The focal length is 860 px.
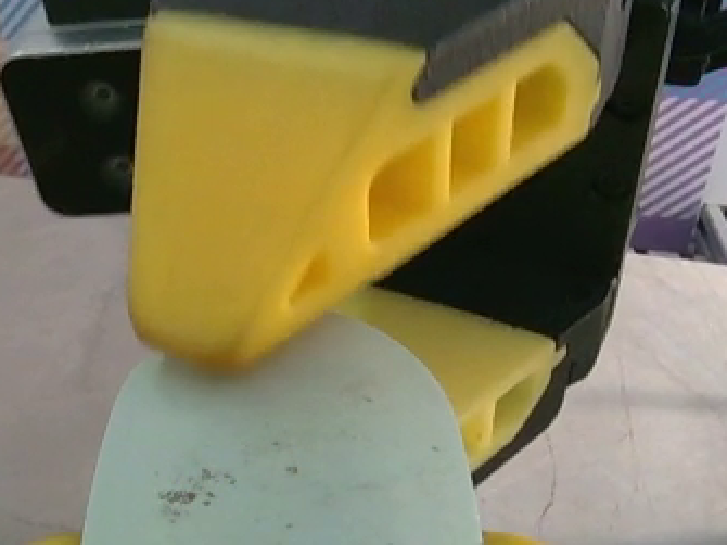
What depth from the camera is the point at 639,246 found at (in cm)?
64.6

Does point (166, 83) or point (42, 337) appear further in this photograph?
point (42, 337)

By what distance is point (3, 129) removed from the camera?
67.0cm

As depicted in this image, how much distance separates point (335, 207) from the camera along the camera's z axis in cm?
8.7

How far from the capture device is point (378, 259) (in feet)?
0.318

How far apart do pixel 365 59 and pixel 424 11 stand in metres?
0.011

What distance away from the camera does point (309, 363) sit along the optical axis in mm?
96

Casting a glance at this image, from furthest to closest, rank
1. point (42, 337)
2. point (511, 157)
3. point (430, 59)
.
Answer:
point (42, 337)
point (511, 157)
point (430, 59)

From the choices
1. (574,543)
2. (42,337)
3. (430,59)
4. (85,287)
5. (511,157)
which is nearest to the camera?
(430,59)

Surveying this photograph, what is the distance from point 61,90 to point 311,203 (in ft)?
0.347

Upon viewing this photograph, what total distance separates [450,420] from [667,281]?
18.50 inches

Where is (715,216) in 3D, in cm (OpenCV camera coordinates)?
(24.0, -3.9, 61.0)

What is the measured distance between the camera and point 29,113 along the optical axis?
17.4 centimetres

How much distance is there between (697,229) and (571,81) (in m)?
0.560

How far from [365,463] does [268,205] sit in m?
0.028

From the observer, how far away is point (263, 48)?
0.090 m

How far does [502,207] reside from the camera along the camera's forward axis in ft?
0.517

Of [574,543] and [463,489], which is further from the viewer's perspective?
[574,543]

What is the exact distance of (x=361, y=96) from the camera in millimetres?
85

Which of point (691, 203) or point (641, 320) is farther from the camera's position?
point (691, 203)

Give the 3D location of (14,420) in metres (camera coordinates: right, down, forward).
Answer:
(-0.163, 0.069, 0.382)

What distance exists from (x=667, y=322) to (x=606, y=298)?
0.363 m

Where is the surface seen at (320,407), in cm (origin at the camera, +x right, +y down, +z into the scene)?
(-0.5, 1.4, 9.1)
